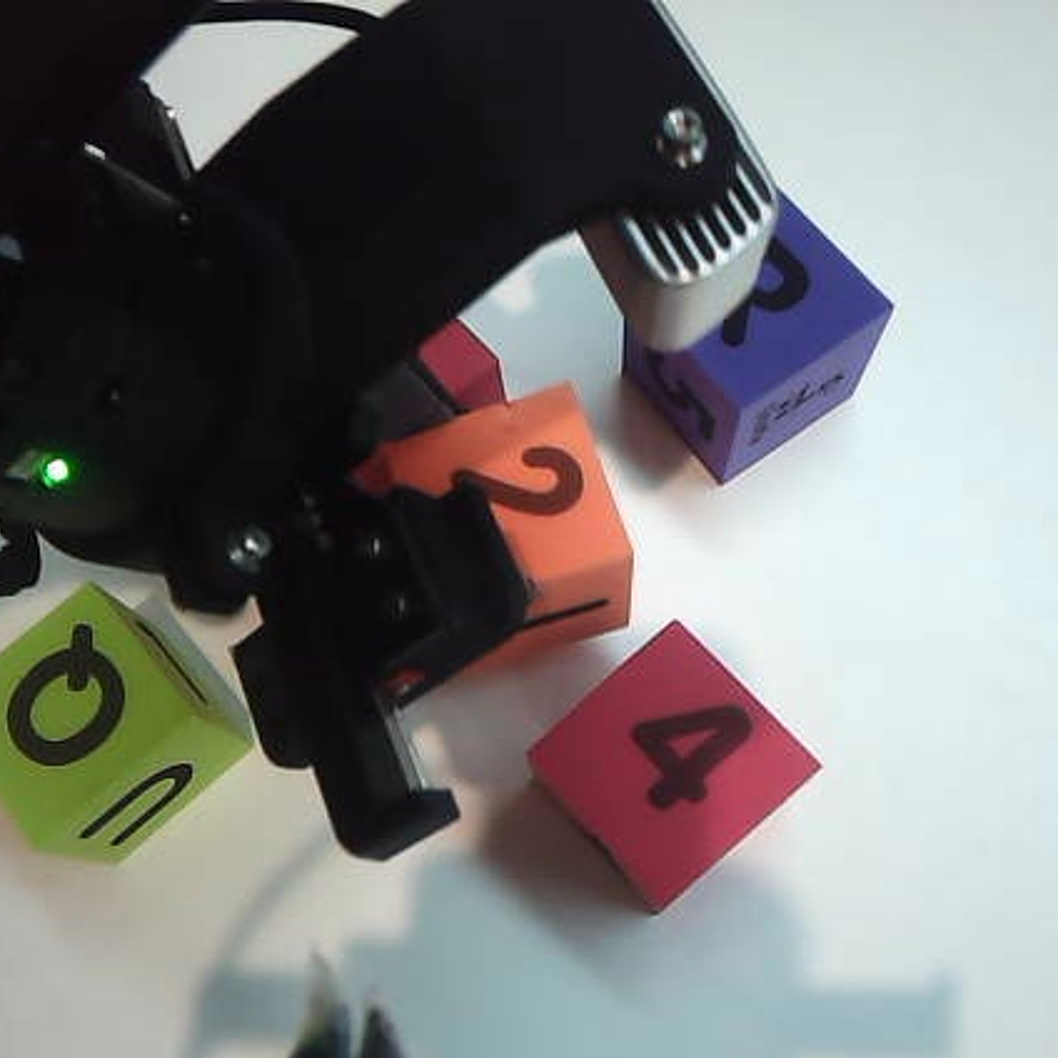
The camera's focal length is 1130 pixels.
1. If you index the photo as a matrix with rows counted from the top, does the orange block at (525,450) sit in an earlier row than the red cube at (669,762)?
Yes.
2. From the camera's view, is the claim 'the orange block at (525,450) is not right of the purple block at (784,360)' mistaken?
No.
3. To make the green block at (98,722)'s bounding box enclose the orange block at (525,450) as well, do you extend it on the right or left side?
Right.
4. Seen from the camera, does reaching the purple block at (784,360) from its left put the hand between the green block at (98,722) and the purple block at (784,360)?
Yes.
